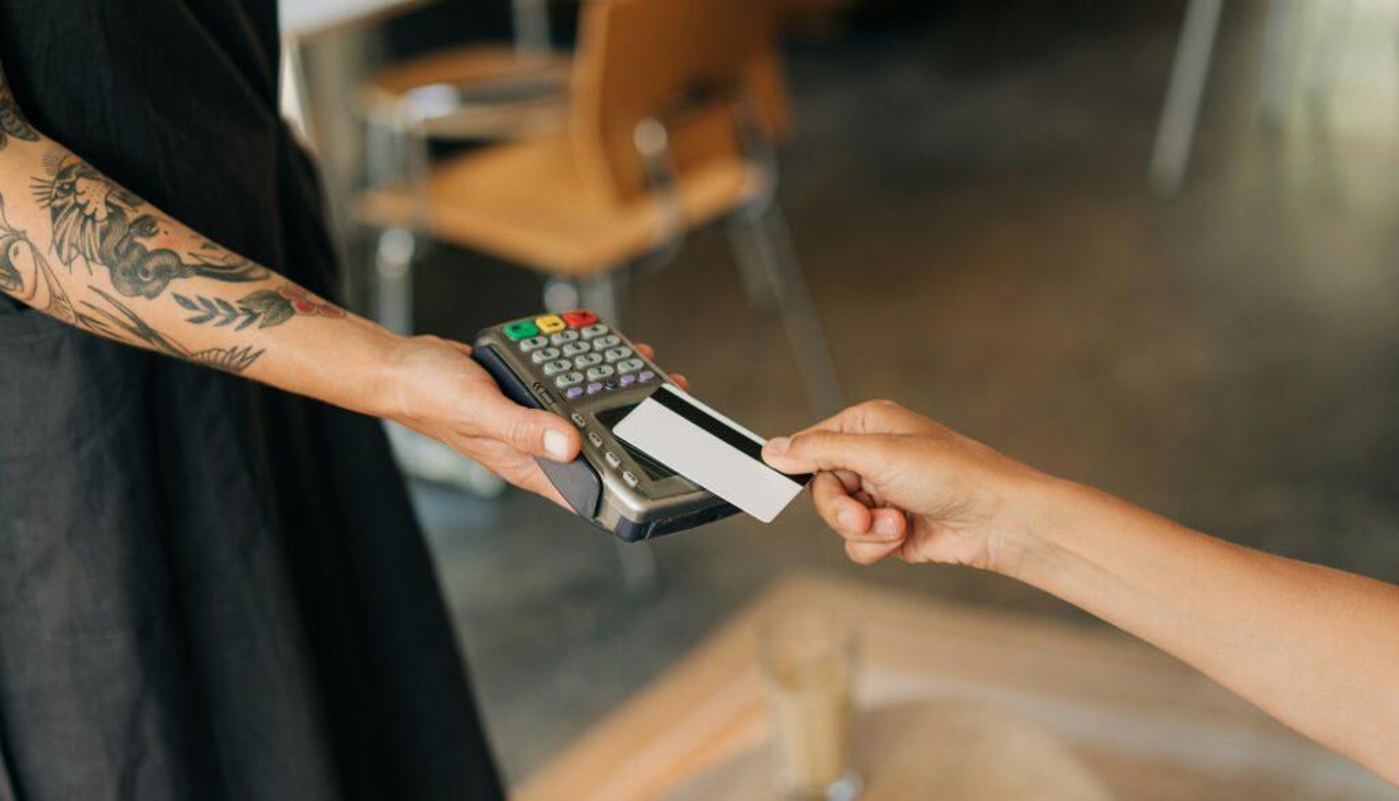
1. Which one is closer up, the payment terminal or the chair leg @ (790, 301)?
The payment terminal
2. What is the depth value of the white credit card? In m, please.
1.051 metres
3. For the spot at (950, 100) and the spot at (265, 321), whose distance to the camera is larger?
The spot at (950, 100)
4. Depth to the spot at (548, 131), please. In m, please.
2.468 metres
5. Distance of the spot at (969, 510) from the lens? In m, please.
1.089 metres
